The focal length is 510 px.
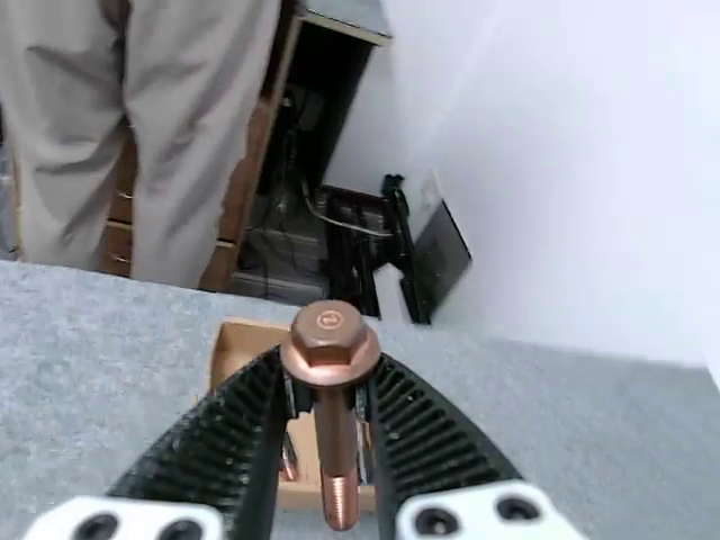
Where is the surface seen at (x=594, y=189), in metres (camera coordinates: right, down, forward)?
(0.431, -0.130, 0.888)

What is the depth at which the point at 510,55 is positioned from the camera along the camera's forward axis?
1.150 m

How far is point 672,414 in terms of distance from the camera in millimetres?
603

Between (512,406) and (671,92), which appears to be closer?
(512,406)

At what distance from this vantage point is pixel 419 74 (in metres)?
1.382

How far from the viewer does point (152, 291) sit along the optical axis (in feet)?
1.800

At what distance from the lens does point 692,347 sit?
703 mm

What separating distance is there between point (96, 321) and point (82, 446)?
0.438ft

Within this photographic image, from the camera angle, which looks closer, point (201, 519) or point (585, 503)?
point (201, 519)

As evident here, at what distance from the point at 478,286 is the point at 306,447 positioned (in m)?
0.800

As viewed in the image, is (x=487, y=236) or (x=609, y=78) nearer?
(x=609, y=78)

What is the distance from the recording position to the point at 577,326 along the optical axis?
35.19 inches

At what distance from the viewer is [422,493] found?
0.081 metres

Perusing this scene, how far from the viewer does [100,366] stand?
46.7cm

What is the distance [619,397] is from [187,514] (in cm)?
64.3

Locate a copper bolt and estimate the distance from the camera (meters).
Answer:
(332, 420), 0.119 meters

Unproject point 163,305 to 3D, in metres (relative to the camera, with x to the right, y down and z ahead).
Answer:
(-0.191, 0.043, 0.538)

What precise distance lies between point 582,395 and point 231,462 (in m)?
0.593
